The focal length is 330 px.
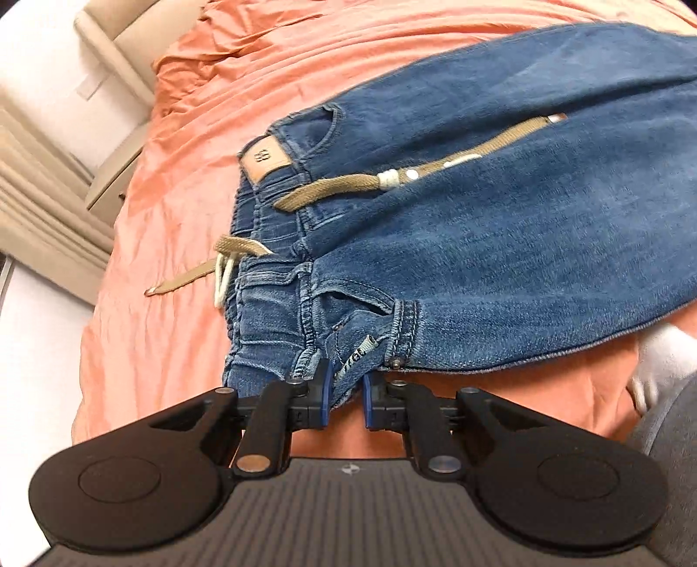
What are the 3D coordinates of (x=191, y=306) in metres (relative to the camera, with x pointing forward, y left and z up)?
(0.269, 0.141, -0.014)

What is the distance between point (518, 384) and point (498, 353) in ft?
0.111

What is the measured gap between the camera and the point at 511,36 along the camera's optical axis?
297 mm

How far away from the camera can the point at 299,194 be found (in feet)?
0.827

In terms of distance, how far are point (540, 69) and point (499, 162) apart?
0.229m

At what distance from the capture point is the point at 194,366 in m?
0.242

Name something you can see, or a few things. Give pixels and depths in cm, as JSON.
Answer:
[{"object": "tan drawstring", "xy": [183, 279], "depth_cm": 28.9}, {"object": "bed", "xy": [183, 175], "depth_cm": 39.8}]

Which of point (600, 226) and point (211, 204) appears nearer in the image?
point (600, 226)

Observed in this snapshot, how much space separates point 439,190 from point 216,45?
857mm

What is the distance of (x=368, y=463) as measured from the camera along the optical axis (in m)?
0.061

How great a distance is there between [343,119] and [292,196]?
11.5cm

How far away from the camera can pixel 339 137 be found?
28.2cm

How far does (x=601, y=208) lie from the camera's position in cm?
16.2

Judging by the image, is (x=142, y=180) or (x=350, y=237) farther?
(x=142, y=180)

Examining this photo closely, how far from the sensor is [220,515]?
4.4 centimetres

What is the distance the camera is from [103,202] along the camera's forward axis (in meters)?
0.980

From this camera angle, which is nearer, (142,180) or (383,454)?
(383,454)

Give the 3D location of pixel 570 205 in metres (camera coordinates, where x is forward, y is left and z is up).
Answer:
(0.166, -0.143, 0.055)
